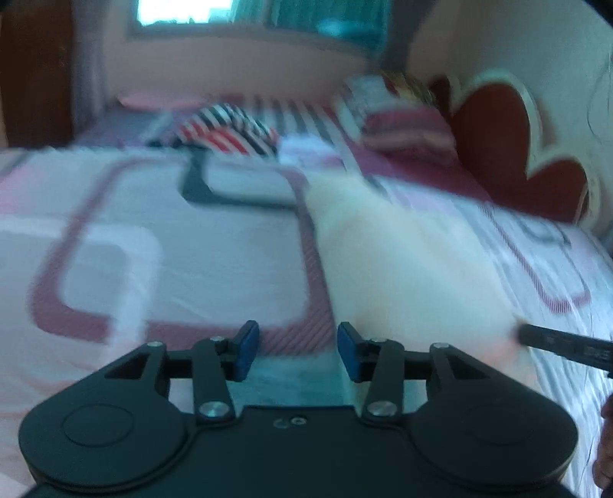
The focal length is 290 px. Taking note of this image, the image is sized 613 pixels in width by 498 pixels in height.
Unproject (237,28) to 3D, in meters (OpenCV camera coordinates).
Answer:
(-0.360, -1.350, 1.222)

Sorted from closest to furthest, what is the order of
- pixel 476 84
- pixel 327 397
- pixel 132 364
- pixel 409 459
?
pixel 409 459
pixel 132 364
pixel 327 397
pixel 476 84

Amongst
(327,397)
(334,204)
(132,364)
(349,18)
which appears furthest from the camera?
(349,18)

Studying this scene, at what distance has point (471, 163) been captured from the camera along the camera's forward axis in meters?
1.243

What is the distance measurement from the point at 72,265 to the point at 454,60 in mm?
2113

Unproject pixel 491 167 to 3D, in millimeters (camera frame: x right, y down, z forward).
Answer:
(941, -449, 1105)

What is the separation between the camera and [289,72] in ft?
4.797

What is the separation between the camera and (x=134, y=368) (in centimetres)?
7.9

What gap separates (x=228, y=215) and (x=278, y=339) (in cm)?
13.2

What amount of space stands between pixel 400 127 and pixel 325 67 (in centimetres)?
75.1

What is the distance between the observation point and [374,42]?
1.418 meters

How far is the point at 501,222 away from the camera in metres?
0.401

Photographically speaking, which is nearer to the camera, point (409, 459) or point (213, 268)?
point (409, 459)

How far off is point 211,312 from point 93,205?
184 millimetres

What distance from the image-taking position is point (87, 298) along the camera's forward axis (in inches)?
6.53

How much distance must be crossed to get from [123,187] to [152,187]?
0.035 metres

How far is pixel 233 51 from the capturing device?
4.317 ft

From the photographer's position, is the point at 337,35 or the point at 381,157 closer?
the point at 381,157

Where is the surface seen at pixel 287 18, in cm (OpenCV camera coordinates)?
(-7.2, -147.3, 126.5)

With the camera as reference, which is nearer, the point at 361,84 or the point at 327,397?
the point at 327,397

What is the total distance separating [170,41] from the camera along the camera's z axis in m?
1.172

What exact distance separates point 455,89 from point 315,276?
1719 millimetres

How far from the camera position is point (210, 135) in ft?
2.258
